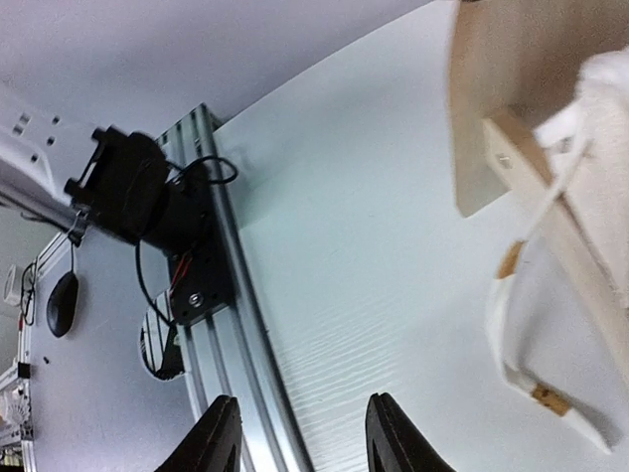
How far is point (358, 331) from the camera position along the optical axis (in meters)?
0.26

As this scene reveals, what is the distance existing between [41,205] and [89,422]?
13.38 inches

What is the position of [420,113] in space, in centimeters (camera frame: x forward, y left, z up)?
(31.4, -10.6, 12.1)

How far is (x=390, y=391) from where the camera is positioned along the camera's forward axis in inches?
8.99

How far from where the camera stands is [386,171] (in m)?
0.30

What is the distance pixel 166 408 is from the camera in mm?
289

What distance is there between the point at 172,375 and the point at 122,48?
386 millimetres

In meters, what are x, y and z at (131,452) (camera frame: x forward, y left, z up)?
(0.285, 0.199, -0.239)

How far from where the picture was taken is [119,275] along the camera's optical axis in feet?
1.32

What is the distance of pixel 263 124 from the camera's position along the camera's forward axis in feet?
1.34

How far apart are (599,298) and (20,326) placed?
0.87 metres

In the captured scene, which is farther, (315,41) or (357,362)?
(315,41)

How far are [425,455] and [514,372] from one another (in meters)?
0.18

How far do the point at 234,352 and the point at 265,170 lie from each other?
19.8 centimetres

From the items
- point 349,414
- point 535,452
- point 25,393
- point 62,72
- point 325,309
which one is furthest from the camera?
point 25,393

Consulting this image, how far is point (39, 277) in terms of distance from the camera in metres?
0.54

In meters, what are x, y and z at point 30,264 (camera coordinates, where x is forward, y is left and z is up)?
(0.575, 0.631, -0.064)

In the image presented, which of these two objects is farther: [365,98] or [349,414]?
[365,98]

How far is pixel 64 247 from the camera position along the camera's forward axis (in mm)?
524

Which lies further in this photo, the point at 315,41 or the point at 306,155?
the point at 315,41

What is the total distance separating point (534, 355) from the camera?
0.635 ft

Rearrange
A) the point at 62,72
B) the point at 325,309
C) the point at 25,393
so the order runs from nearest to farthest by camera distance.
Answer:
1. the point at 325,309
2. the point at 62,72
3. the point at 25,393

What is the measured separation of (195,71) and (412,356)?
0.41m
